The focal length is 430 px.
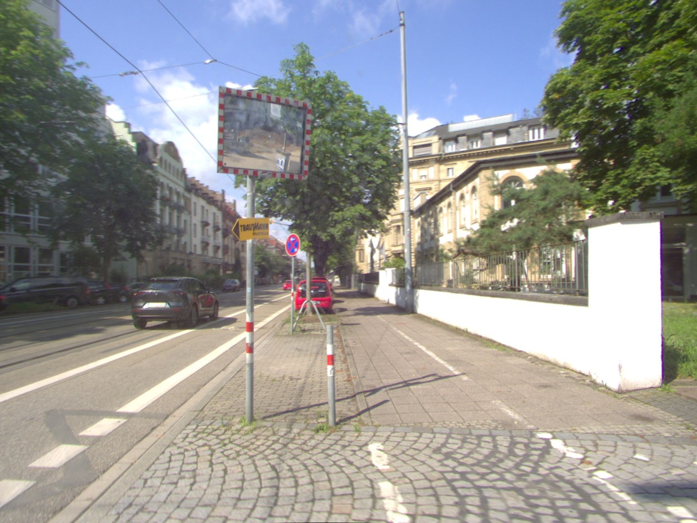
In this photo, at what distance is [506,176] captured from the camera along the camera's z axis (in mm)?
25629

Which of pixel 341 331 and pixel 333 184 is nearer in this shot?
pixel 341 331

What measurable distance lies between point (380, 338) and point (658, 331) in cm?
546

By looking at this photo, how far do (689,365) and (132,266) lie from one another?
52.7 m

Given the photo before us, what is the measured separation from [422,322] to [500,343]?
4.55m

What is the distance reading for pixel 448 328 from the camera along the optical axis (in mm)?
10993

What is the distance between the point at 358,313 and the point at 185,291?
6838 millimetres

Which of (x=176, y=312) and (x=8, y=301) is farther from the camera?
(x=8, y=301)

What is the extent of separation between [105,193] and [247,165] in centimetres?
3001

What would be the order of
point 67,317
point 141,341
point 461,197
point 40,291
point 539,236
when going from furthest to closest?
point 461,197 > point 40,291 > point 539,236 > point 67,317 > point 141,341

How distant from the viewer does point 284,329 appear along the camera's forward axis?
474 inches

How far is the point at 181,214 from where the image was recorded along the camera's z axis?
63.5m

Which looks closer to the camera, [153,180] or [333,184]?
[333,184]

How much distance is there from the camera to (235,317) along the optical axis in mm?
16019

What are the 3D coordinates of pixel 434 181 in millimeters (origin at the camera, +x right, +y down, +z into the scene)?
(10698, -9733, 54787)

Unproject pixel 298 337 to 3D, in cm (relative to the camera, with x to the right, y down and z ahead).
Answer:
(-122, 177, 1030)

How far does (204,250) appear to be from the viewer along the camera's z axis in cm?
7641

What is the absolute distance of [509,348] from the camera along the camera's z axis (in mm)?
7684

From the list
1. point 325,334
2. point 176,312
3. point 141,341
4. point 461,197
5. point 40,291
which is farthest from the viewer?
point 461,197

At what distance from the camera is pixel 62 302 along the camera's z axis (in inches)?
873

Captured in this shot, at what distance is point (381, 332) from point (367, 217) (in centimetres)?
2183

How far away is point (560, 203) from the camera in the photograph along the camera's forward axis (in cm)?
1798

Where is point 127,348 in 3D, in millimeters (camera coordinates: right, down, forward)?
(-4409, 1676, 8247)
